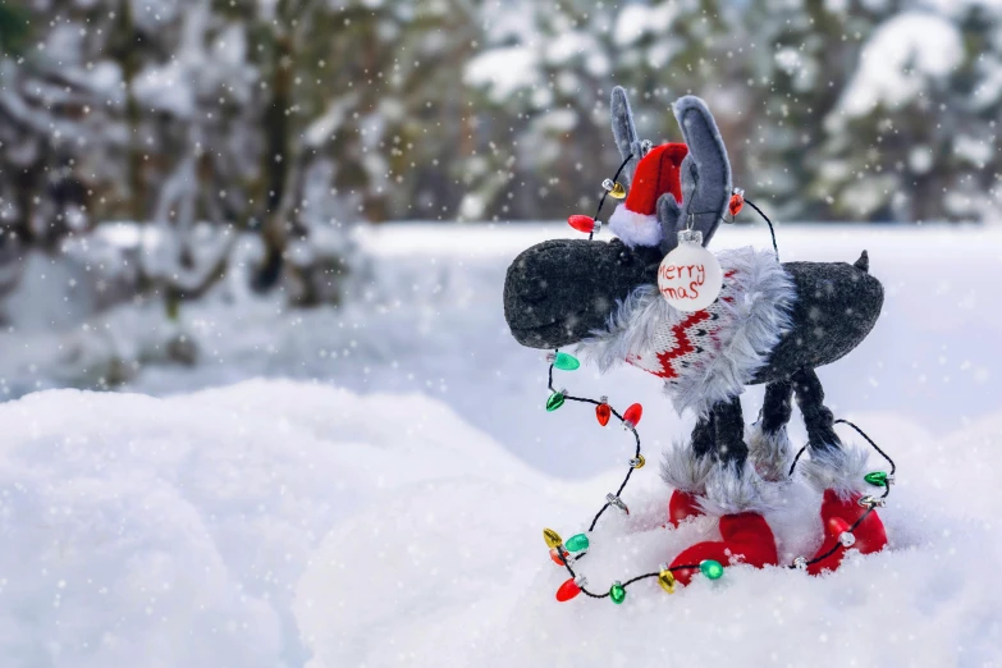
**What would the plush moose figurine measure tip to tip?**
29.1cm

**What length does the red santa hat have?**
6.3cm

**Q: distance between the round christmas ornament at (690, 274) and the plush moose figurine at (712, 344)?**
5.4cm

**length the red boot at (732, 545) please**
5.9cm

